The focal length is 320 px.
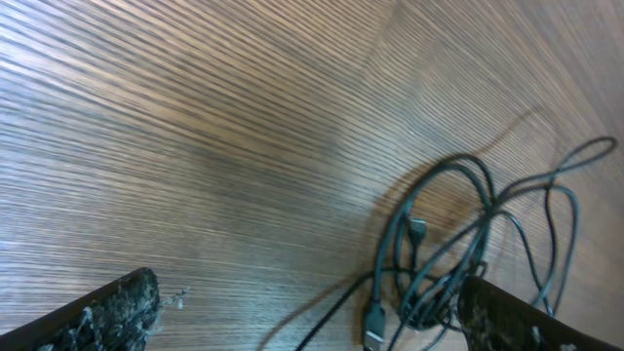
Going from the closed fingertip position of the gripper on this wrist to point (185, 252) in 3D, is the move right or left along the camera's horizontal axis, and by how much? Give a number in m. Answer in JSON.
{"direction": "left", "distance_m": 0.055}

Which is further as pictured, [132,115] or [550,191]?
[550,191]

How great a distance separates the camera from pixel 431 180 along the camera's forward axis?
0.675 ft

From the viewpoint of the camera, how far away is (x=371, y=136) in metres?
0.172

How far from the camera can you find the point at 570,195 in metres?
0.320

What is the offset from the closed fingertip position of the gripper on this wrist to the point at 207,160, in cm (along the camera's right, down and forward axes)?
(-4.3, -4.0, 3.7)

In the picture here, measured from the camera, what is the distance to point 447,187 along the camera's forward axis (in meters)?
0.216

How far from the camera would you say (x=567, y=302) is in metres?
0.410

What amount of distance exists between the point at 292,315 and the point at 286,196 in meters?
0.074

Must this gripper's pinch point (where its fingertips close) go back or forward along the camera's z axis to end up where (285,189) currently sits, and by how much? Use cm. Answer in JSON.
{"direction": "forward", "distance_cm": 5.9}

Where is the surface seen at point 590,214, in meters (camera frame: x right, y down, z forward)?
(0.319, 0.044, 0.359)

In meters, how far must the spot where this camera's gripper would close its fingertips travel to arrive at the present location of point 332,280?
0.098

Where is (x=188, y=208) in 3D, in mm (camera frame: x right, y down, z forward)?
(-53, 13, 134)

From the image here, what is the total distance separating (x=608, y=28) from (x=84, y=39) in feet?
1.199

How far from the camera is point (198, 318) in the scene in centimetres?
15.2

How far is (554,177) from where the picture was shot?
0.953 feet

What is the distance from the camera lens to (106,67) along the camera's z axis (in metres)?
0.107

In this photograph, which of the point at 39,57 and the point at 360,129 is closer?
the point at 39,57

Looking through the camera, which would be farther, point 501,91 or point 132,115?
point 501,91

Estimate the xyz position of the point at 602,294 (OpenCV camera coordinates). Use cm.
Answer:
(43.7, 17.9, 47.3)

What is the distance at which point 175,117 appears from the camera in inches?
4.79

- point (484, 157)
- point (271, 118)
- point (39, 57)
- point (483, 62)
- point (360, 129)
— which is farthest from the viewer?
point (484, 157)

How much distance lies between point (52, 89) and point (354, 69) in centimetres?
12.0

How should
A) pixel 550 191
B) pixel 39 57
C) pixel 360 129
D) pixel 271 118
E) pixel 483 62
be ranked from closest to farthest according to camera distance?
pixel 39 57 < pixel 271 118 < pixel 360 129 < pixel 483 62 < pixel 550 191

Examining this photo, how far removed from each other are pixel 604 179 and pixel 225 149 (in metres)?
0.424

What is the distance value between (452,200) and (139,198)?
195 mm

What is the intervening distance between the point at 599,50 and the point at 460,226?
0.639 feet
